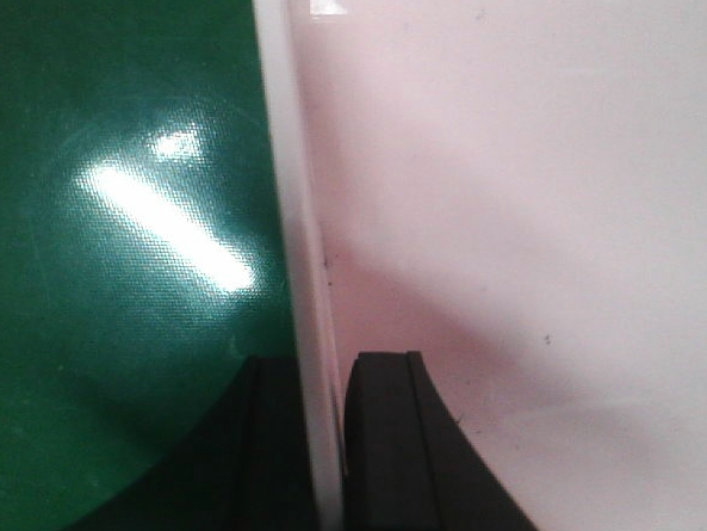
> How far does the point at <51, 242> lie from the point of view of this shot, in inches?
Approximately 7.4 inches
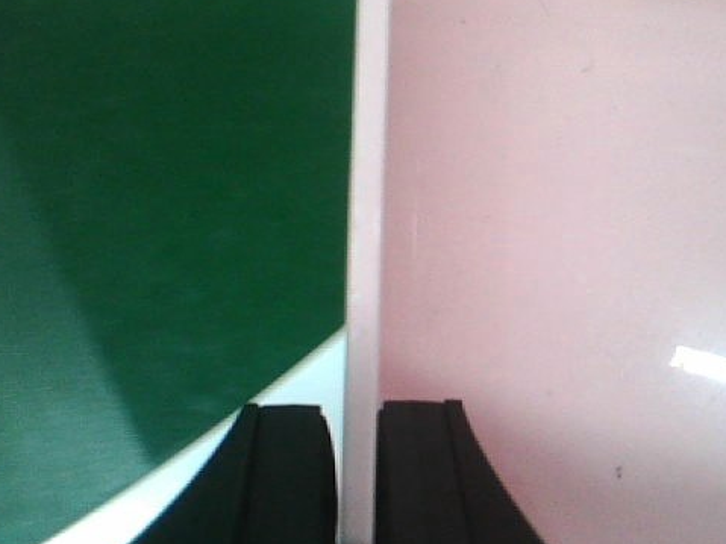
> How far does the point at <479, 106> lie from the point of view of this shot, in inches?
Approximately 8.5 inches
